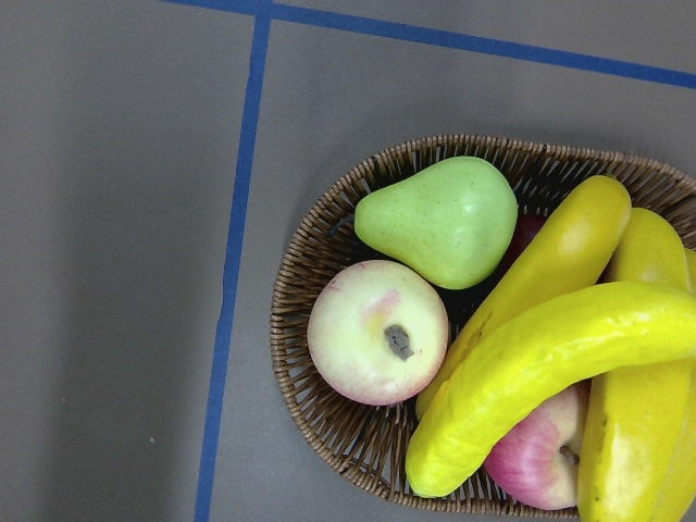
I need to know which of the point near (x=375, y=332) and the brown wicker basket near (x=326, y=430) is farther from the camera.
brown wicker basket
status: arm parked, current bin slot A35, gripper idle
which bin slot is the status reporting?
The status reports bin slot A35.
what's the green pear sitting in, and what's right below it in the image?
It's in the basket, with a pale apple just below it.
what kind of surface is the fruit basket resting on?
plain grey surface with blue tape lines
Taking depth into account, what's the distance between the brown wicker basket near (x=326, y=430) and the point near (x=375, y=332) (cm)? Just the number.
8.6
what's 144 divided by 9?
16
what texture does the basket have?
woven wicker
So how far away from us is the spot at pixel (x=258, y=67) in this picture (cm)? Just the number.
32.7
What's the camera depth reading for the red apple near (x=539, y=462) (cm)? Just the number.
27.2
